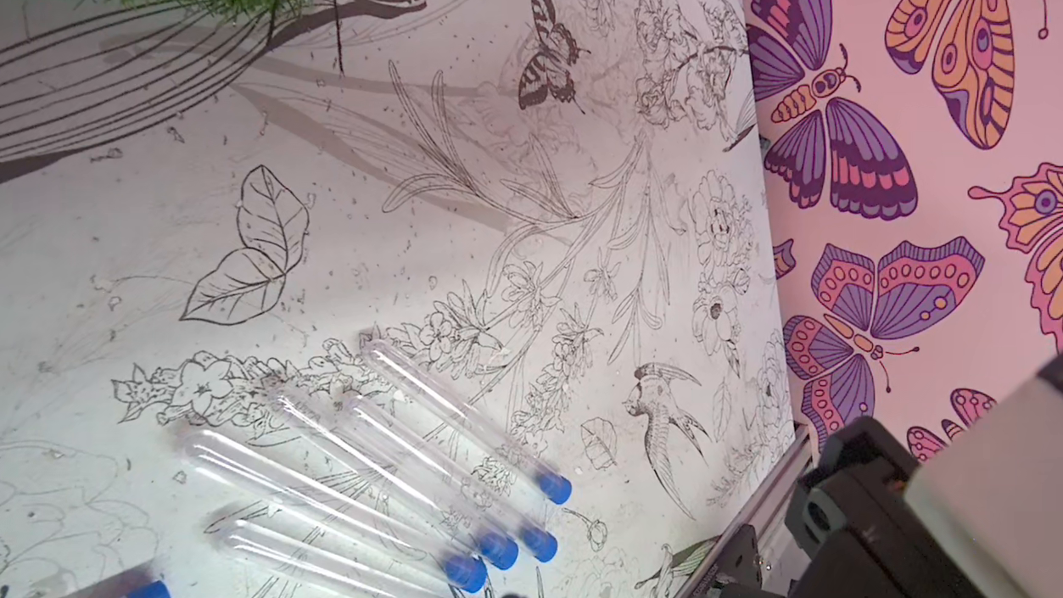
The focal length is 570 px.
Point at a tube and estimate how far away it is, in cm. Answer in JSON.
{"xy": [215, 454], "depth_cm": 21.7}
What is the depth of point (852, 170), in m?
0.651
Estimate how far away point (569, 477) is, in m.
0.383
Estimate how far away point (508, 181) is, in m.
0.350
